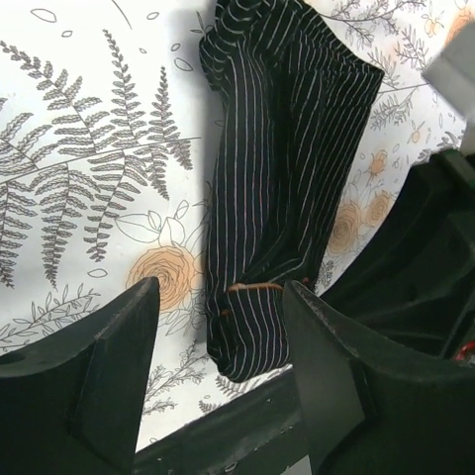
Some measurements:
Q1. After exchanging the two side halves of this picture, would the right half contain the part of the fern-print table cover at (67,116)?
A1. yes

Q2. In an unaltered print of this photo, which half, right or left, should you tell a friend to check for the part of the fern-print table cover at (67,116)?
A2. left

